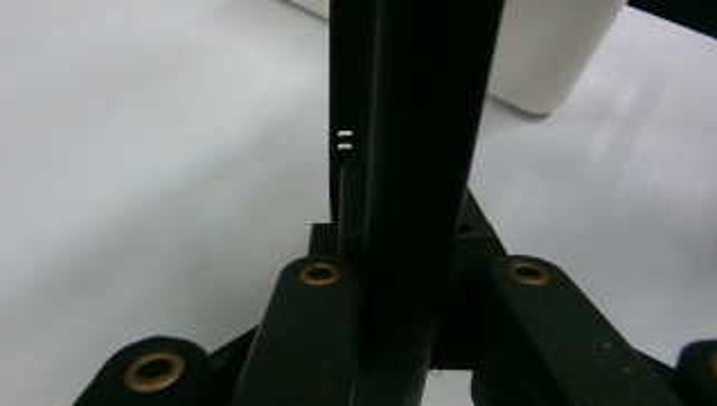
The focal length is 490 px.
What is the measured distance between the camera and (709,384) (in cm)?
5.7

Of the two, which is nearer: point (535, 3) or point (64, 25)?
point (535, 3)

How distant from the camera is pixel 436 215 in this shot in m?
0.065

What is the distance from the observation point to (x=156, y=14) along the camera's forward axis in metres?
0.327

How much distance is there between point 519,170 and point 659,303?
0.093 m

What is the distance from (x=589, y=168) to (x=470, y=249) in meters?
0.232

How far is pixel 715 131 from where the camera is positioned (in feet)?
1.073

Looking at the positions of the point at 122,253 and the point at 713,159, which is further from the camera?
the point at 713,159

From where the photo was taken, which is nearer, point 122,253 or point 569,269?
point 122,253

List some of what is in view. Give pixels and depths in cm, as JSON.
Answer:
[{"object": "case", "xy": [413, 113], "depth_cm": 5.6}]

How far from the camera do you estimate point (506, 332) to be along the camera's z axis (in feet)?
0.228

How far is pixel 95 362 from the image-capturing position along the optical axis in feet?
0.587

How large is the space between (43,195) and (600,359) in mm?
240

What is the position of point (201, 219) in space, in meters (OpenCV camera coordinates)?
(-0.073, 0.008, 0.225)

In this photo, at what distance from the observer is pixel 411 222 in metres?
0.066

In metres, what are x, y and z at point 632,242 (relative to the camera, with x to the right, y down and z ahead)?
(0.140, 0.020, 0.253)

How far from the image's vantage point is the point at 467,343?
8.4 cm

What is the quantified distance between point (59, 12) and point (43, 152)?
0.136 meters
